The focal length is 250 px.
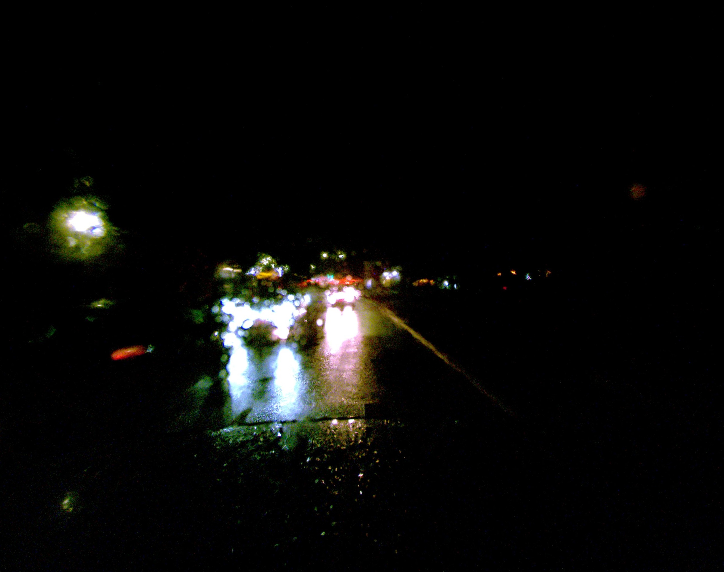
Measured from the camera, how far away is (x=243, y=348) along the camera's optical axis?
7873 millimetres

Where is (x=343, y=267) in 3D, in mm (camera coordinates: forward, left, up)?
(71115, 5474, 5845)

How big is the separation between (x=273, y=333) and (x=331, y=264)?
70659 mm

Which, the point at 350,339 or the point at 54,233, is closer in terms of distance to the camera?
the point at 350,339

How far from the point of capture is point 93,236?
37.3 feet

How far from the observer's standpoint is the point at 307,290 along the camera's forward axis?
34257 mm

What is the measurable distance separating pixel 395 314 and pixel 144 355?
36.0 ft

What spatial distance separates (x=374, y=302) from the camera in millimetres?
21814

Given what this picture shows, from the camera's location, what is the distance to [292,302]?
1010cm

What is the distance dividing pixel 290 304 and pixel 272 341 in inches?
63.6

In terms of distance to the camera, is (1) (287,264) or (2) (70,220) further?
(1) (287,264)

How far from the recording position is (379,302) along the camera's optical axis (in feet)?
71.5

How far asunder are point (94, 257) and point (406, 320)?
46.4 feet

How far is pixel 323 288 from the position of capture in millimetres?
77610

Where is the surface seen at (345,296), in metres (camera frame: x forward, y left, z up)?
(20.59, 1.47, -0.64)

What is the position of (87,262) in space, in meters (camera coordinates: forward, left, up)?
(11.09, 12.06, 1.14)

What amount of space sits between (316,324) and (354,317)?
265 centimetres

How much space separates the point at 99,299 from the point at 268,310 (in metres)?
9.40

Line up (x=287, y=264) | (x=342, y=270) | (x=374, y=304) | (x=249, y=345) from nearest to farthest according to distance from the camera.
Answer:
(x=249, y=345)
(x=374, y=304)
(x=342, y=270)
(x=287, y=264)

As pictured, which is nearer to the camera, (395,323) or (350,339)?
(350,339)

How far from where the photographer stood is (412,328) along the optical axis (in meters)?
8.96

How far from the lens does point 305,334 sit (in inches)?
361

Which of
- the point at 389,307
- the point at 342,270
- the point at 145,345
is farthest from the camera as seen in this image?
the point at 342,270
